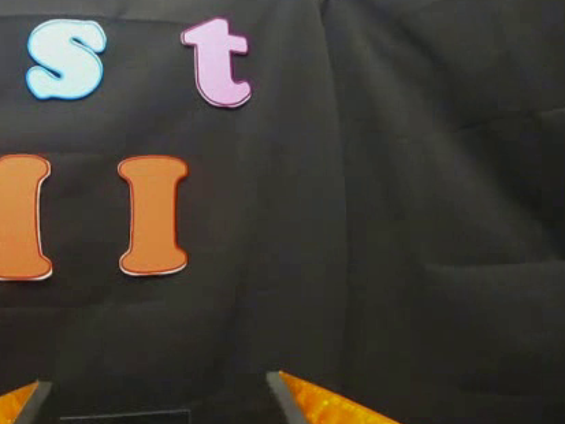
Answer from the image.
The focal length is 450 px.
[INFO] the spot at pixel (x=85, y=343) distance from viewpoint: 0.97 meters
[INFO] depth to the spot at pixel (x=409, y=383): 1.28 meters
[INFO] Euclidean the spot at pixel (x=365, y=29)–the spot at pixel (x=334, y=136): 0.47 meters
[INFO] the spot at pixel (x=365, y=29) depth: 1.46 meters
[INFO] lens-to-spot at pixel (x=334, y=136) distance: 1.46 meters
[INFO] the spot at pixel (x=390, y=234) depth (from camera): 1.38 meters
